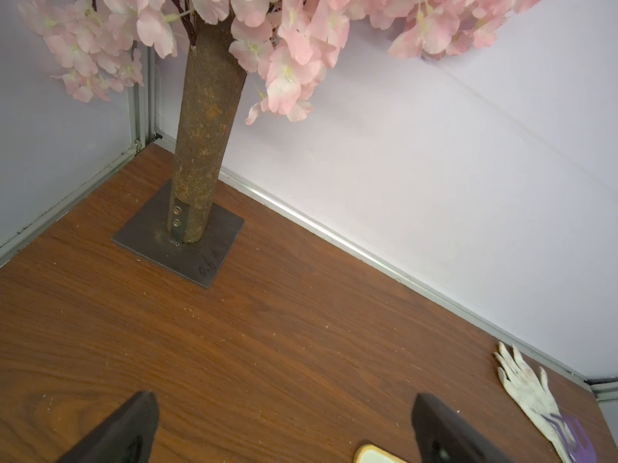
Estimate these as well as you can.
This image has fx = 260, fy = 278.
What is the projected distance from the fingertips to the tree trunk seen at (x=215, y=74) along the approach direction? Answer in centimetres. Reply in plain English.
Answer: The axial distance from the jaws to the tree trunk seen at (x=215, y=74) is 19.0 cm.
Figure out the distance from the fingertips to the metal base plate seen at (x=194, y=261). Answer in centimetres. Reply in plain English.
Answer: The gap from the gripper tips to the metal base plate seen at (x=194, y=261) is around 31.6 cm.
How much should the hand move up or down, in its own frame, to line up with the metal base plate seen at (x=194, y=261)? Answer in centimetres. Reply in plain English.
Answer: For the arm to point straight at the metal base plate seen at (x=194, y=261), its up/down shift in gripper coordinates is 10.0 cm down.
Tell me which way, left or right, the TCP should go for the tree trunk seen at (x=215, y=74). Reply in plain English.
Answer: The side of the gripper that the tree trunk seen at (x=215, y=74) is on is the left.
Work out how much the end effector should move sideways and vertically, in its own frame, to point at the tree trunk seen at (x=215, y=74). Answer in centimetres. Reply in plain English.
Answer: The alignment correction needed for the tree trunk seen at (x=215, y=74) in the gripper's own frame is 5.7 cm left and 11.1 cm up.
